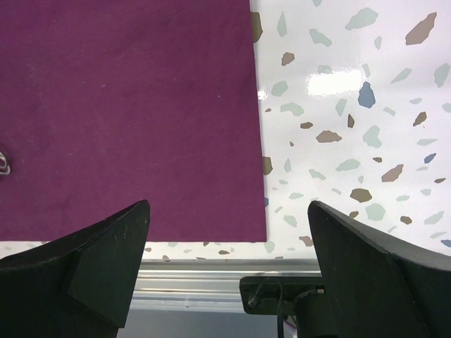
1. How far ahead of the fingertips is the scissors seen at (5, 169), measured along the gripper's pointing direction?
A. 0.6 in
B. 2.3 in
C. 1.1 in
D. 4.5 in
D
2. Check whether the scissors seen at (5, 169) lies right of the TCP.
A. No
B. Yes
A
